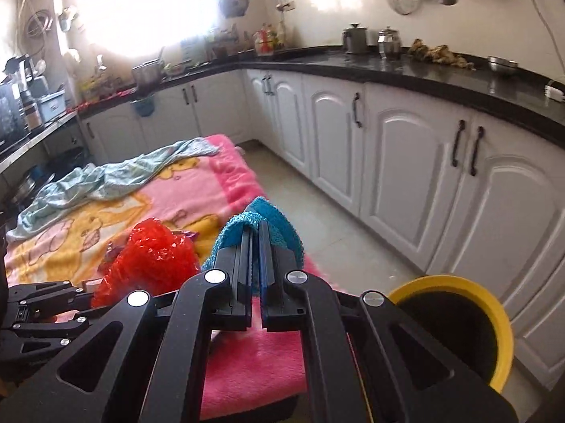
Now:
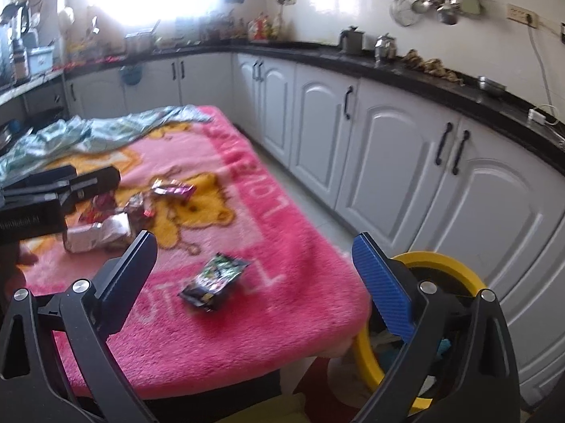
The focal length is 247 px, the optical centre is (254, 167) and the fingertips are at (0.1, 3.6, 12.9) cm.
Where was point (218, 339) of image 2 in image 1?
[211, 380]
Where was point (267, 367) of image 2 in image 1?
[252, 404]
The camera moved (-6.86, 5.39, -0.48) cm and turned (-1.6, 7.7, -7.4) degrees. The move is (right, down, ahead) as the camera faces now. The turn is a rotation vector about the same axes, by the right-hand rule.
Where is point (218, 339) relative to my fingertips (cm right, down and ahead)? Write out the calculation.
Same point in image 1: (211, 380)
Lens distortion: too large to triangulate
Depth ≈ 19.8 cm
Right of the camera ≈ -3.6 cm
Down from the camera ≈ 17.0 cm
Offset = (right, down, depth) - fingertips = (-3.6, 17.0, 19.8) - (0.1, 3.6, 12.9) = (-3.7, 13.4, 6.9) cm
Between the fingers? no
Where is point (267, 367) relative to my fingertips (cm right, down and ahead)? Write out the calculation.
Same point in image 1: (252, 404)
Lens distortion: too large to triangulate
Depth ≈ 17.8 cm
Right of the camera ≈ 1.2 cm
Down from the camera ≈ 19.1 cm
Offset = (right, down, depth) - fingertips = (1.2, 19.1, 17.8) - (0.1, 3.6, 12.9) = (1.1, 15.5, 4.9) cm
Between the fingers? no
